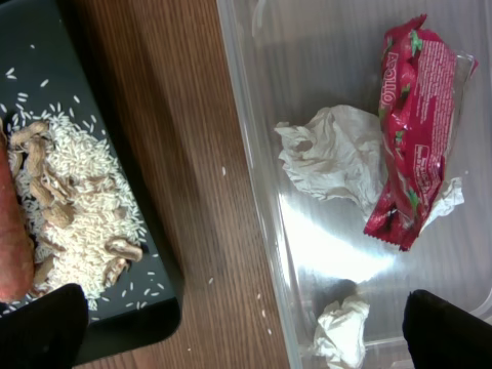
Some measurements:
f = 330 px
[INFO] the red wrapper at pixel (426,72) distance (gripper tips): 17.5 centimeters
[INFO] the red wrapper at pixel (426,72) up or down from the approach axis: Up
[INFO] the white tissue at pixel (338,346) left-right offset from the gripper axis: Right 6.7 centimeters
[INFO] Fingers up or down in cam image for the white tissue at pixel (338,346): Down
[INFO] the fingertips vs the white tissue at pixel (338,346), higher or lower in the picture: Higher
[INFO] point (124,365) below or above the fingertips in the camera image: Below
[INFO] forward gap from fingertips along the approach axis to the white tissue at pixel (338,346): 9.3 centimeters
